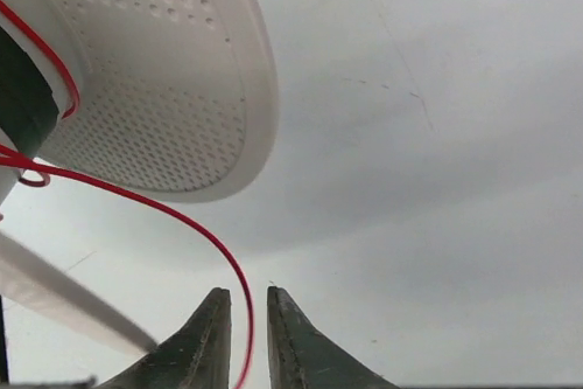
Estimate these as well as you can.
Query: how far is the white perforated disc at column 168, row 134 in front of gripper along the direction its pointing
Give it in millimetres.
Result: About 33 mm
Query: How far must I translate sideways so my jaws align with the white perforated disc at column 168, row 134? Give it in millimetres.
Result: 23 mm to the left
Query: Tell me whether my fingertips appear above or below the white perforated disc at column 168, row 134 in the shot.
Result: Below
